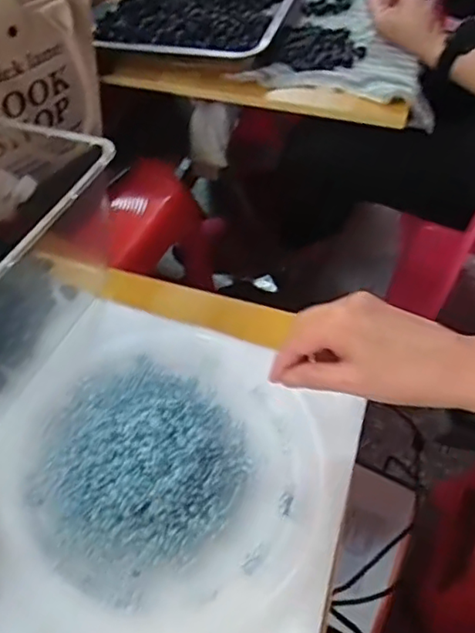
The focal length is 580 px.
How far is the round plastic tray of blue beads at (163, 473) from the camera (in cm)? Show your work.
Edge pixels: (25, 479), (294, 479)
True size ≈ 21.2 cm
Size in the image = 294 - 25 = 269 px
Depth = focal length · true size / size in the image = 580 · 21.2 / 269 = 45.7 cm
